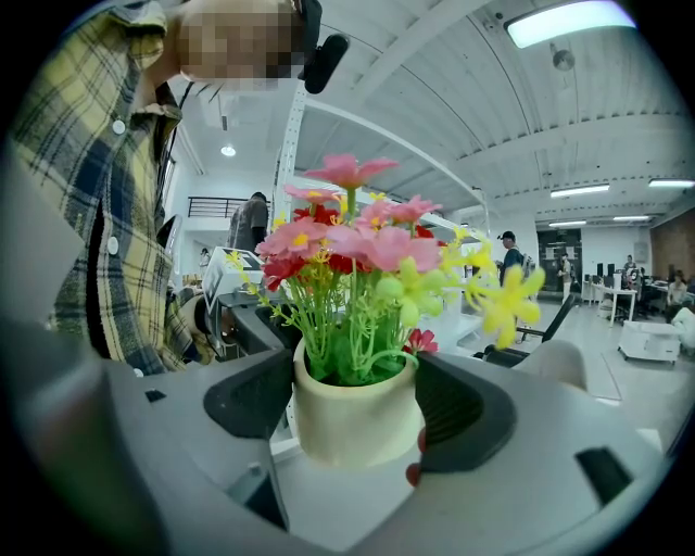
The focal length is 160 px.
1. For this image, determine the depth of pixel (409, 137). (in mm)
It's about 1030 mm away.
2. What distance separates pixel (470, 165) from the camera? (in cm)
128.8 cm, roughly.
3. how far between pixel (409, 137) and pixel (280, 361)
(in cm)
The distance is about 154.5 cm.
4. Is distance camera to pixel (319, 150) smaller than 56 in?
yes
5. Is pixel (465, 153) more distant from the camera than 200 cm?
no
